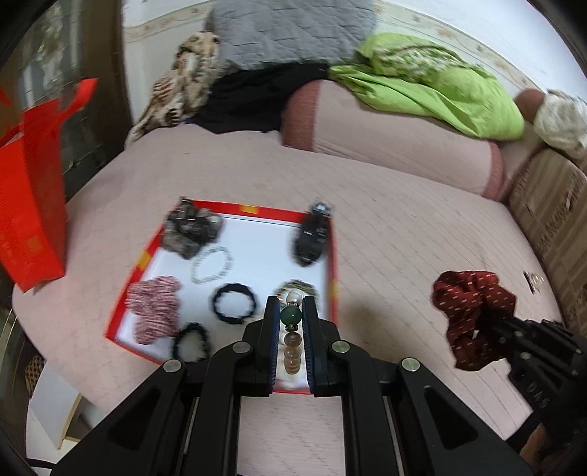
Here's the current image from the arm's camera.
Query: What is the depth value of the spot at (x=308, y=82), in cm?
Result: 58.9 cm.
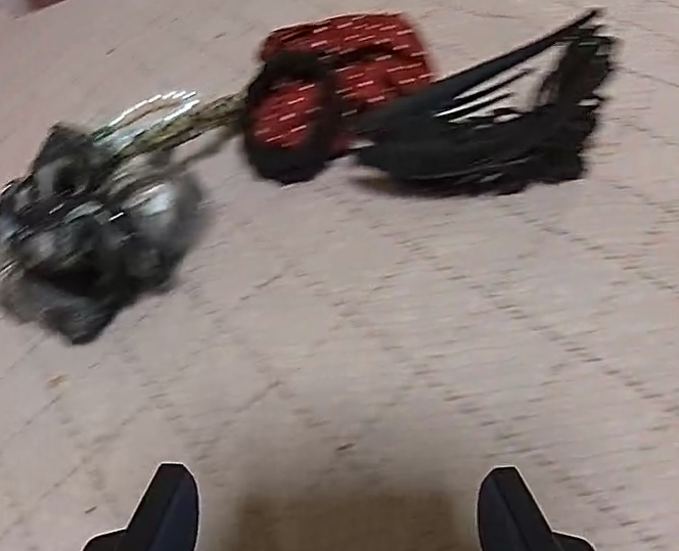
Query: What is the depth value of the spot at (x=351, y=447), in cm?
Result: 17.5 cm.
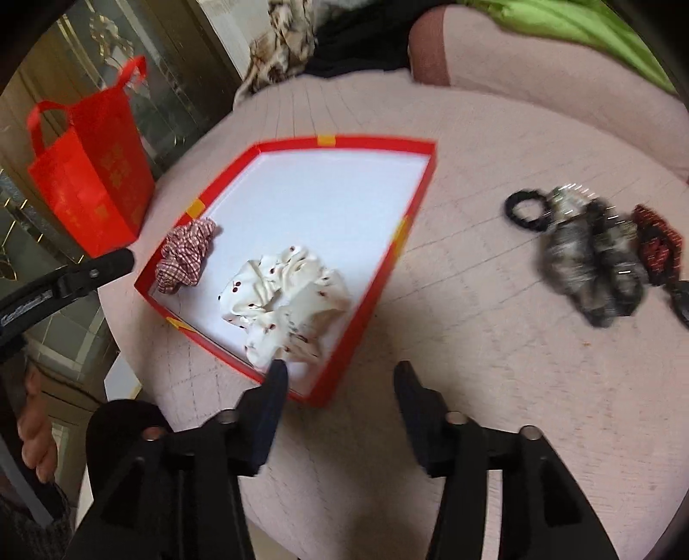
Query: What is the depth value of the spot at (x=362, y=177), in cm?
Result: 25.2 cm.
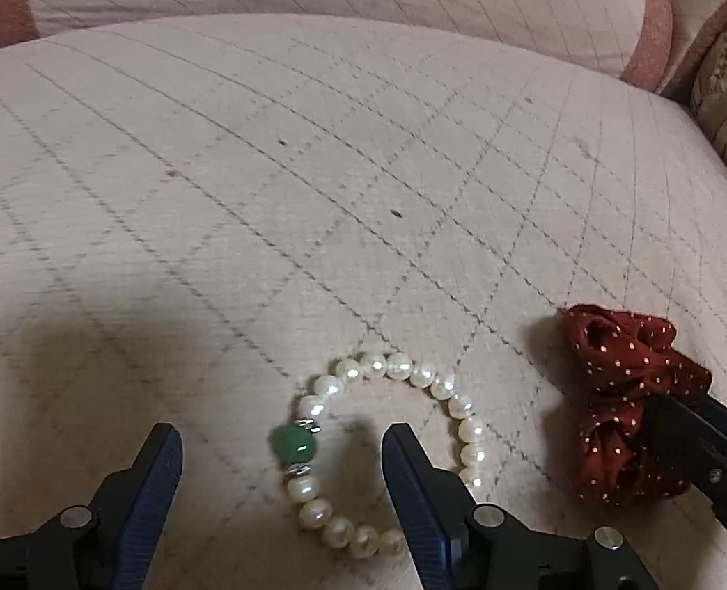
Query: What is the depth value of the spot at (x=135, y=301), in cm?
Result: 13.3 cm.
